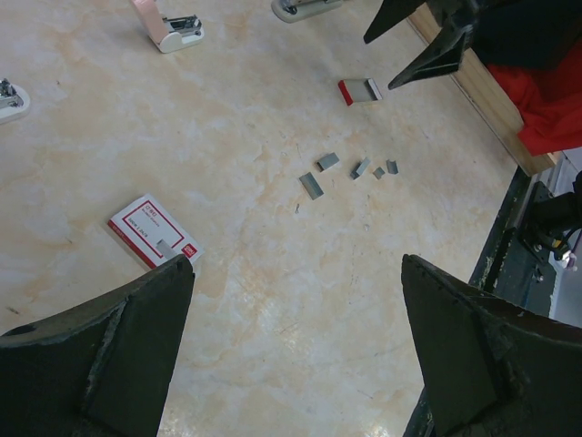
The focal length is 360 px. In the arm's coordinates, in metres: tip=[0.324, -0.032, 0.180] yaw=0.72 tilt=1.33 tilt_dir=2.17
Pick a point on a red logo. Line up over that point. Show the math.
Red logo: pixel (193, 250)
Spot straight below the gripper: (206, 321)
Gap right in the image ≈ -0.020 m
Gap up in the image ≈ 0.053 m
Image right, in the arm's axes = (cos(yaw), sin(yaw)) = (cos(0.72), sin(0.72)) = (0.752, 0.659)
Image up, in the arm's axes = (-sin(yaw), cos(yaw)) = (-0.659, 0.752)
Move = gap right × image right + gap up × image up = -0.020 × (0.752, 0.659) + 0.053 × (-0.659, 0.752) = (-0.050, 0.027) m
Target = tip + move = (0.324, -0.032) + (-0.050, 0.027) = (0.274, -0.005) m
Length of the move = √((-0.050)² + 0.027²) = 0.057 m
Lined up before the move (within 0.02 m)? 0.057 ≥ 0.02, so no
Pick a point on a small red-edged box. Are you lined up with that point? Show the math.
Small red-edged box: pixel (144, 225)
Spot straight below the gripper: (206, 321)
Gap right in the image ≈ -0.061 m
Gap up in the image ≈ 0.067 m
Image right, in the arm's axes = (cos(yaw), sin(yaw)) = (cos(0.72), sin(0.72)) = (0.752, 0.659)
Image up, in the arm's axes = (-sin(yaw), cos(yaw)) = (-0.659, 0.752)
Move = gap right × image right + gap up × image up = -0.061 × (0.752, 0.659) + 0.067 × (-0.659, 0.752) = (-0.090, 0.010) m
Target = tip + move = (0.324, -0.032) + (-0.090, 0.010) = (0.234, -0.022) m
Length of the move = √((-0.090)² + 0.010²) = 0.091 m
Lined up (within 0.02 m)? 0.091 ≥ 0.02, so no
